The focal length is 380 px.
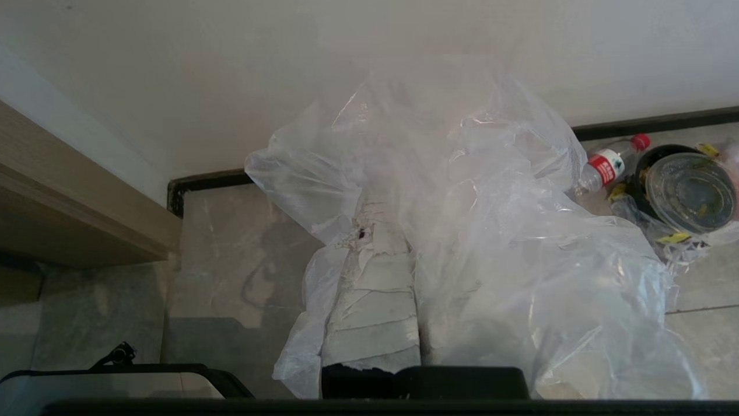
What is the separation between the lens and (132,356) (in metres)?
0.562

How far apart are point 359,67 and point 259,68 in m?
0.142

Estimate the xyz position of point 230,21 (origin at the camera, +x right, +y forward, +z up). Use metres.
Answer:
(-0.169, 0.459, 0.227)

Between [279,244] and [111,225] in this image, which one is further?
[279,244]

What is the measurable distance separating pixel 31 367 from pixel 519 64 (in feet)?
3.292

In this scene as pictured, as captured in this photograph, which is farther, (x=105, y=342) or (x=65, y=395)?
(x=105, y=342)

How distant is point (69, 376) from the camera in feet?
1.437

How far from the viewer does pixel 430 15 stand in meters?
0.483

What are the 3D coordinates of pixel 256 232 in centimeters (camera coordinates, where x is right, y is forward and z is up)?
(-23.0, 76.9, -5.0)

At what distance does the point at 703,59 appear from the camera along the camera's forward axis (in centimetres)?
62.3

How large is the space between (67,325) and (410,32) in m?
0.809

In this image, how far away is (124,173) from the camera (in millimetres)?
647

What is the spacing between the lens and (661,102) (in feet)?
2.380

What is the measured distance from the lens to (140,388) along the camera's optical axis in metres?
0.431

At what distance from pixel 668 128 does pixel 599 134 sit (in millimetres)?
152

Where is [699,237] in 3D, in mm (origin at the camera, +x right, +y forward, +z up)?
(571, 650, -50)

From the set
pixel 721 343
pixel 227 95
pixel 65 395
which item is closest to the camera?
pixel 65 395

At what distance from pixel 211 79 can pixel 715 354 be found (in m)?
0.950

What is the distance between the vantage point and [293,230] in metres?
0.768

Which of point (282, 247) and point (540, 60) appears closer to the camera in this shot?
point (540, 60)

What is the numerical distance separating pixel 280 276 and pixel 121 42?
1.479 ft

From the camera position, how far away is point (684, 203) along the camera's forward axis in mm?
668

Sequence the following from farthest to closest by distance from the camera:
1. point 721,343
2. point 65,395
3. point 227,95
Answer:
point 721,343 → point 227,95 → point 65,395
